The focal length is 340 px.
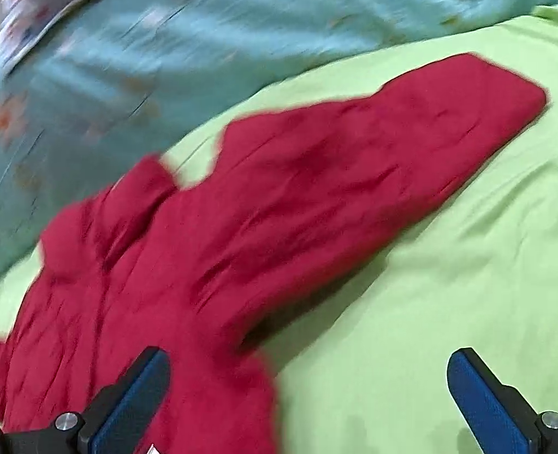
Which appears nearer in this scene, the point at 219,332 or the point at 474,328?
the point at 474,328

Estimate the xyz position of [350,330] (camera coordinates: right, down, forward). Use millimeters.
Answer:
(49, 71, 220)

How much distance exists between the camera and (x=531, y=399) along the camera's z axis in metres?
0.13

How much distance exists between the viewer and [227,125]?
279 mm

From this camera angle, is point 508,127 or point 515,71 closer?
point 508,127

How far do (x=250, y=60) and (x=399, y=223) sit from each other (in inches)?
13.41

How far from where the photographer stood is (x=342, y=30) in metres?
0.43

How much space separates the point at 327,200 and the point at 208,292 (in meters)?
0.11

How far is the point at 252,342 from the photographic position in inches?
9.80

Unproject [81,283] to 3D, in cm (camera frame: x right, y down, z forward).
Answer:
(-27.8, 7.2, 40.7)

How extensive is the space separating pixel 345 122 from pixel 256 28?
24.8cm

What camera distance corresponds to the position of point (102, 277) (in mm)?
388

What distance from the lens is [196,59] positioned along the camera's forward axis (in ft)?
1.42

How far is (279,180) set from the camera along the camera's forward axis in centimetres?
24.4

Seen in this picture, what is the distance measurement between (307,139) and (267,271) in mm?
111

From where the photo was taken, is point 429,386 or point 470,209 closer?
point 429,386

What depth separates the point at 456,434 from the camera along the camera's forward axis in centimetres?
14.0

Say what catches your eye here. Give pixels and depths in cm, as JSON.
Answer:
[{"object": "jacket", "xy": [202, 249], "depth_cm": 22.9}, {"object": "sheet", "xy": [546, 260], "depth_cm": 17.5}]
